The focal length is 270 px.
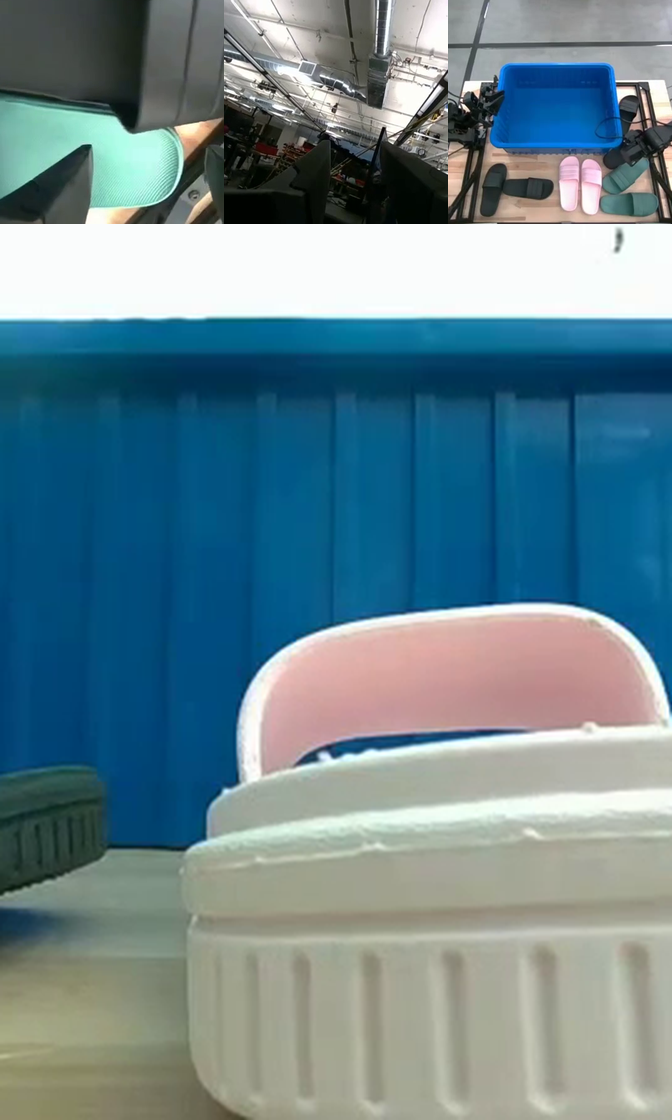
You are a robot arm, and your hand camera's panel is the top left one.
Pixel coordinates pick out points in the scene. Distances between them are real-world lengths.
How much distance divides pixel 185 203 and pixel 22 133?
5.46 inches

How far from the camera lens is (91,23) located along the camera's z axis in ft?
0.564

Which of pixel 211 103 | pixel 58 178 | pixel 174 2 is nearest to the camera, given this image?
pixel 58 178

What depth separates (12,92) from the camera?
0.186 meters

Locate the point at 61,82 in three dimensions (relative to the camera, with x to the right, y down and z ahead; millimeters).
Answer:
(-33, -20, 184)

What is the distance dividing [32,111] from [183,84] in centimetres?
9.6

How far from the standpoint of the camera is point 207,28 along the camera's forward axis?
134 millimetres

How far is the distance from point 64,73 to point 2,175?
3.04 inches

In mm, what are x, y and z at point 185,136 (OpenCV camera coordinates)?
(61, 20, 221)

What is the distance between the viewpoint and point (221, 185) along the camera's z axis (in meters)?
0.093

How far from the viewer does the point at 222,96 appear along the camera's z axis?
15.6 cm

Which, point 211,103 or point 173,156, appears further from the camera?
point 173,156

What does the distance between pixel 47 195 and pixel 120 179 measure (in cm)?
14.2

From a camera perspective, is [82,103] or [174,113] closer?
[174,113]

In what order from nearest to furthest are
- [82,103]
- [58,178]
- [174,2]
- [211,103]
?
[58,178]
[174,2]
[211,103]
[82,103]

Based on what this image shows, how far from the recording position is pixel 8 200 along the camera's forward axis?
0.208 feet

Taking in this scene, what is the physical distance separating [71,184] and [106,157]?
12.4 centimetres

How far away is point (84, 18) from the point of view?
0.171 metres

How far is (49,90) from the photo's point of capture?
0.607ft

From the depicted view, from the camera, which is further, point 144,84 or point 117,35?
point 117,35

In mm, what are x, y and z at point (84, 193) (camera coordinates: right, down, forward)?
(-9, 26, 87)

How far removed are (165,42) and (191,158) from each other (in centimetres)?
13.0

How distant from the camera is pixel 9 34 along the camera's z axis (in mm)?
172
